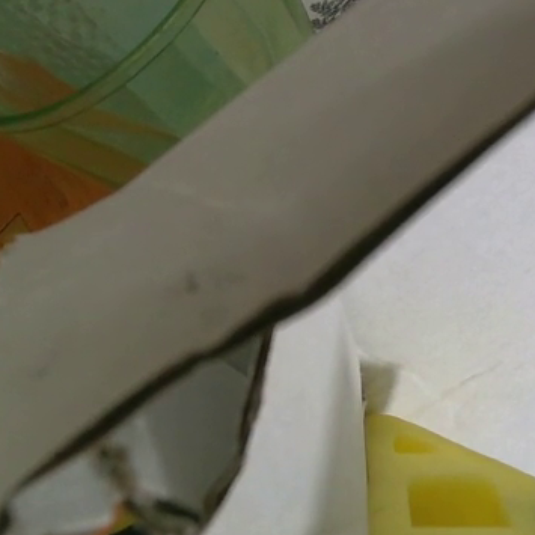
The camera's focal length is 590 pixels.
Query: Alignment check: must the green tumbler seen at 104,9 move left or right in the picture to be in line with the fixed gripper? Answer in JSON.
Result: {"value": "right"}
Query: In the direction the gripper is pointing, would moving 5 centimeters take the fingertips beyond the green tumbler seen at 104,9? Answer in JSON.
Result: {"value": false}
